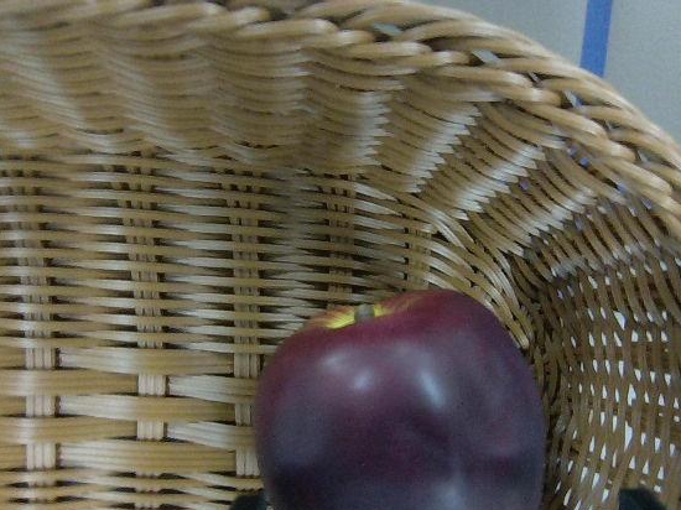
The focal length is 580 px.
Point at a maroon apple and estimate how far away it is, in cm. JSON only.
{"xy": [400, 420], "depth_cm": 15.0}
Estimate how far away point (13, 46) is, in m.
0.136
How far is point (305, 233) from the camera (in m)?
0.201
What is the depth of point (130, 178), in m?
0.186
